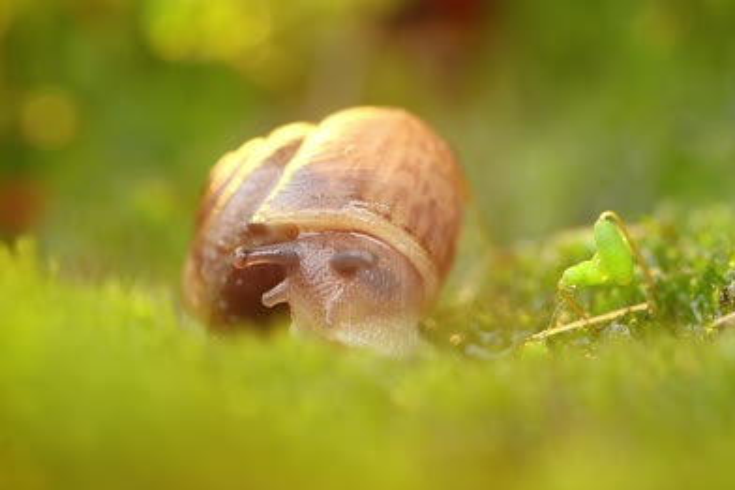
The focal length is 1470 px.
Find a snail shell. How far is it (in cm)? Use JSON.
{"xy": [330, 229], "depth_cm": 8.0}
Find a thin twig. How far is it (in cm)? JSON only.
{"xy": [587, 321], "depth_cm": 7.5}
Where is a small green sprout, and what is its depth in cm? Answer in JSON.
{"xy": [606, 263], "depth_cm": 7.5}
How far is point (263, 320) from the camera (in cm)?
8.4
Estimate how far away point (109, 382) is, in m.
0.059
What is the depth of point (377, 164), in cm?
8.1
